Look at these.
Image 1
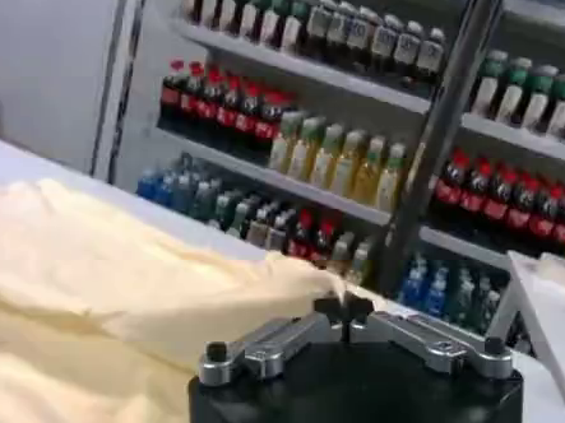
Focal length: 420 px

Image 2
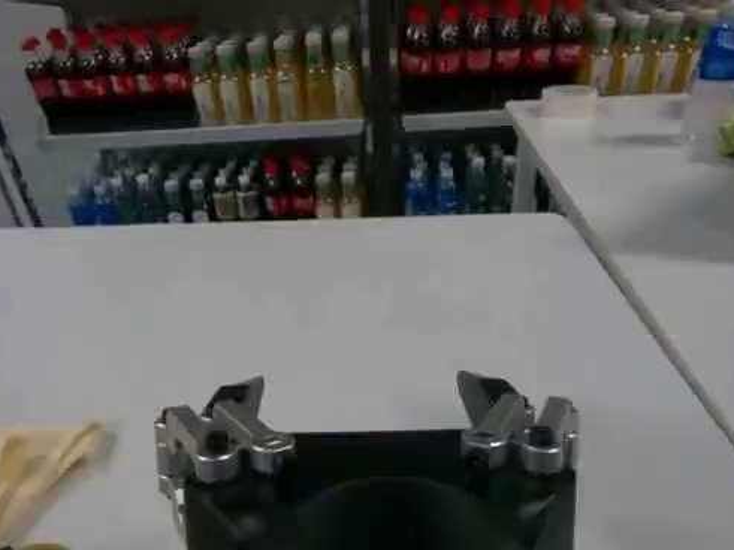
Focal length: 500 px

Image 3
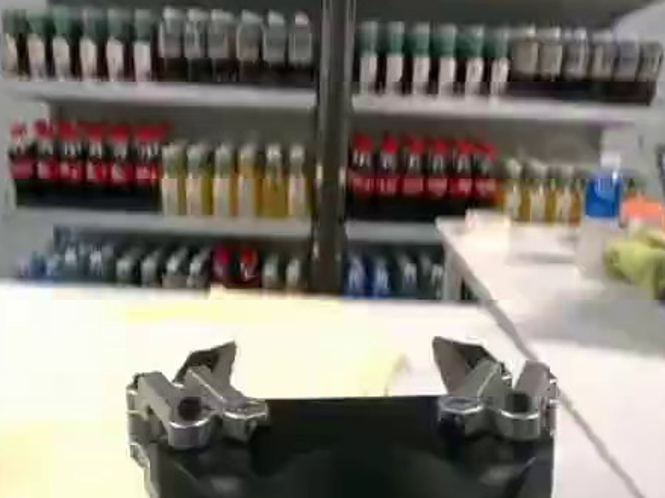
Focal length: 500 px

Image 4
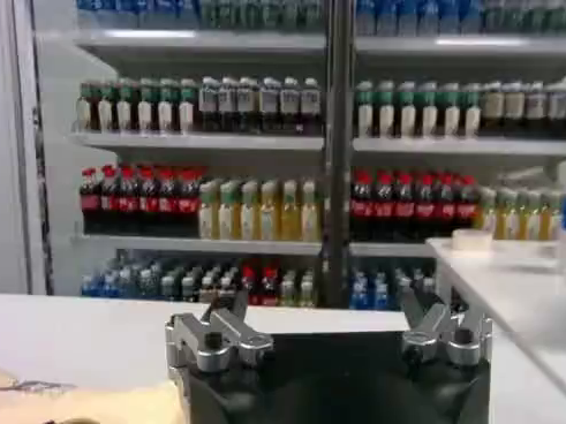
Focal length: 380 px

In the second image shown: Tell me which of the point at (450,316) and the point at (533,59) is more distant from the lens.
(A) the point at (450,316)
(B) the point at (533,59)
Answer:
(B)
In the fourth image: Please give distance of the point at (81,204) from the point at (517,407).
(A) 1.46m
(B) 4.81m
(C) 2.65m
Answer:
(A)
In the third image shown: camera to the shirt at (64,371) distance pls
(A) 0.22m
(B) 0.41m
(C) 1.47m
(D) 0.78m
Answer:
(B)
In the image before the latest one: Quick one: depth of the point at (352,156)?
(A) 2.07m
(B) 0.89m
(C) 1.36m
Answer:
(C)
